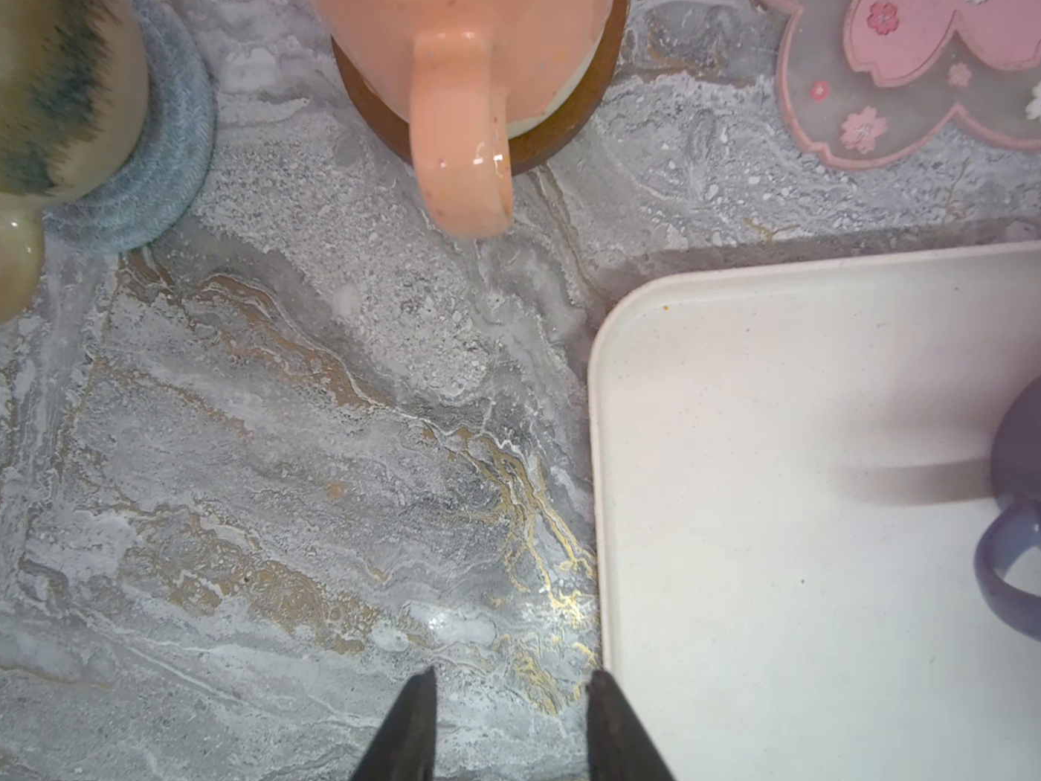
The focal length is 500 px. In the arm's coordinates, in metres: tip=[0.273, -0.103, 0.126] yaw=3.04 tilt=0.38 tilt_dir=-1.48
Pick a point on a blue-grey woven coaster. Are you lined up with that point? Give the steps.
Blue-grey woven coaster: at (142, 201)
Spot straight below the gripper: (526, 512)
Offset right in the picture ≈ -0.155 m
Offset up in the picture ≈ 0.120 m
Picture right, in the arm's axes = (cos(yaw), sin(yaw)) = (cos(3.04), sin(3.04)) = (-0.995, 0.101)
Picture up, in the arm's axes = (-sin(yaw), cos(yaw)) = (-0.101, -0.995)
Move = offset right * picture right + offset up * picture up = -0.155 * (-0.995, 0.101) + 0.120 * (-0.101, -0.995) = (0.142, -0.135) m
New position = tip + move = (0.273, -0.103) + (0.142, -0.135) = (0.415, -0.238) m
Length of the move = sqrt(0.142^2 + (-0.135)^2) = 0.196 m
Lined up (within 0.02 m)? 0.196 >= 0.02, so no
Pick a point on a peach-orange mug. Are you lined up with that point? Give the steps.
Peach-orange mug: at (474, 50)
Spot straight below the gripper: (526, 512)
Offset right in the picture ≈ -0.007 m
Offset up in the picture ≈ 0.122 m
Picture right, in the arm's axes = (cos(yaw), sin(yaw)) = (cos(3.04), sin(3.04)) = (-0.995, 0.101)
Picture up, in the arm's axes = (-sin(yaw), cos(yaw)) = (-0.101, -0.995)
Move = offset right * picture right + offset up * picture up = -0.007 * (-0.995, 0.101) + 0.122 * (-0.101, -0.995) = (-0.005, -0.122) m
New position = tip + move = (0.273, -0.103) + (-0.005, -0.122) = (0.268, -0.225) m
Length of the move = sqrt((-0.005)^2 + (-0.122)^2) = 0.122 m
Lined up (within 0.02 m)? 0.122 >= 0.02, so no
